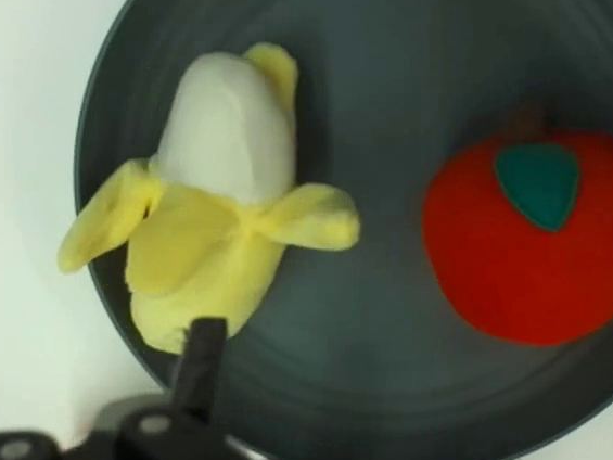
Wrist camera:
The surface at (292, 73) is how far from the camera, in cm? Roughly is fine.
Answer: ~31 cm
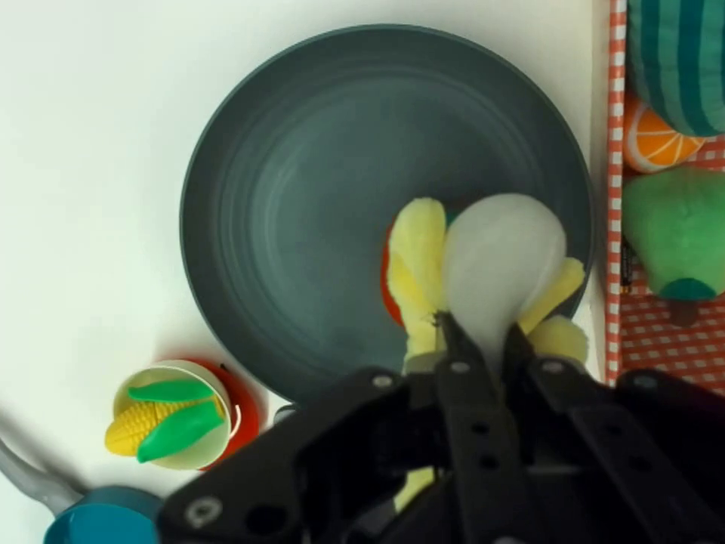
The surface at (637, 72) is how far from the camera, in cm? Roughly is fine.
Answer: ~25 cm
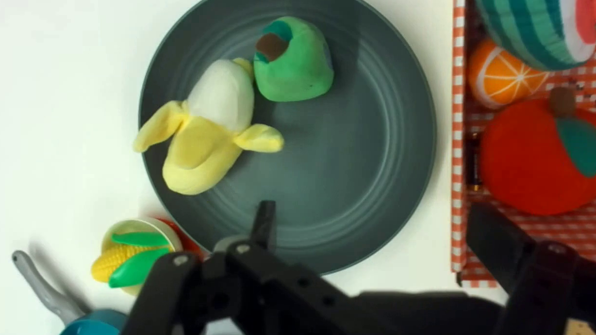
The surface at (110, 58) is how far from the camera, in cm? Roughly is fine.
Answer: ~35 cm
